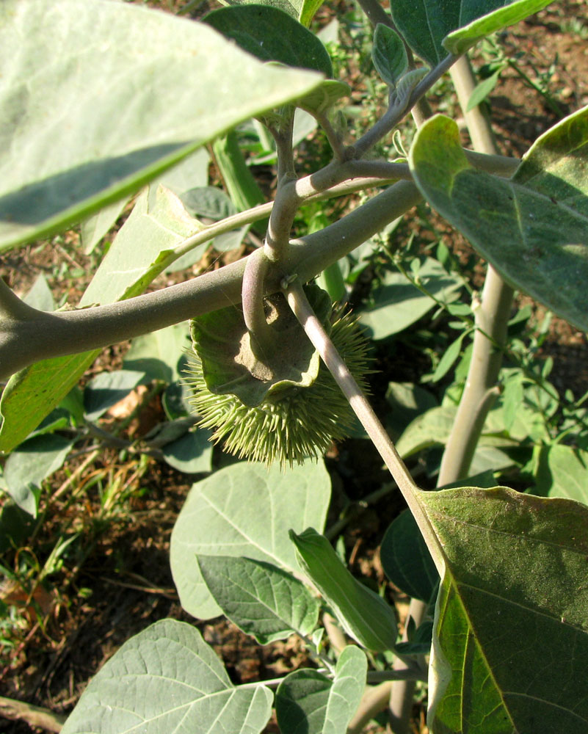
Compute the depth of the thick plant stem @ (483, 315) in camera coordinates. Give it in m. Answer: 0.382 m
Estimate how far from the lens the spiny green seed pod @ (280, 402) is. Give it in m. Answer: 0.311 m
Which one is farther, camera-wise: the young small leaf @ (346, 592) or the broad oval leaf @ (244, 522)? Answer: the broad oval leaf
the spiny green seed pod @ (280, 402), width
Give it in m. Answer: 0.052 m
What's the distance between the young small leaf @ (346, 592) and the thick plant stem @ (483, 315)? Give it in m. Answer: 0.119 m
